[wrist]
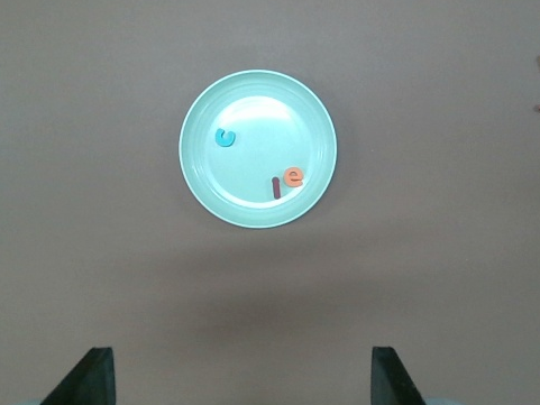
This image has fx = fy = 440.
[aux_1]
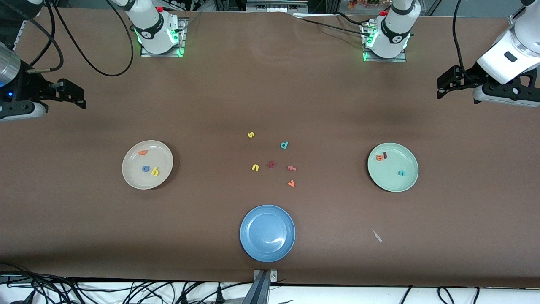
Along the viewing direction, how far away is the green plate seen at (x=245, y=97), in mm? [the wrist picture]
553
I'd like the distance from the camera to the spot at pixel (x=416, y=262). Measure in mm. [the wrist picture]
590
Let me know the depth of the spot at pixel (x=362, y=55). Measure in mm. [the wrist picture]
553
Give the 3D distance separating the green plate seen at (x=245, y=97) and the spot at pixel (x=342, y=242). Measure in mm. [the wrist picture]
229
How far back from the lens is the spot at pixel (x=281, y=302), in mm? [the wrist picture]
598
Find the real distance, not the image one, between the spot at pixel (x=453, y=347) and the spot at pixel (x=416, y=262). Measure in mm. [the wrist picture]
135
